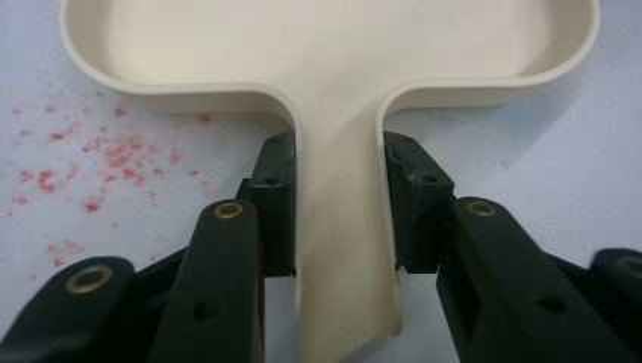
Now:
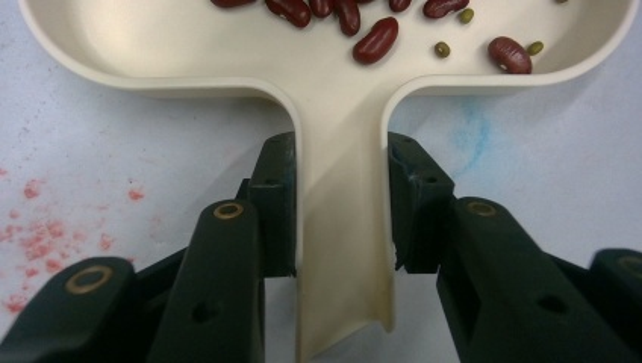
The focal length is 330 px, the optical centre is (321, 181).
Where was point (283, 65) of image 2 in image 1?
[339, 20]
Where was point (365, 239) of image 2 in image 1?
moved
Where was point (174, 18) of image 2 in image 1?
out of view
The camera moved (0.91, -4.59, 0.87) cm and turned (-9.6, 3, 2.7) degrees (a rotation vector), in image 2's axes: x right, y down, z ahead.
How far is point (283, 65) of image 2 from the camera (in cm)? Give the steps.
In image 1: (339, 20)
Lens distortion: small
Corrected for the turn = (339, 20) rotated by (9.6, -3, -2.7) degrees = (313, -55)
Disparity in y = -55 - 65 = -120 px
Pixels from centre = -55 - 181 = -236 px
Depth = (focal length × move down - pixels from centre × move ahead) / disparity = (330 × (-4.59) - (-236) × 0.87) / (-120) = (-1514.7 - (-205.32)) / (-120) = -1309.38 / (-120) = 10.9 cm
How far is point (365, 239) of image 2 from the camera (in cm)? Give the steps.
In image 1: it moved, so can't triangulate
Estimated depth ≈ 9.8 cm
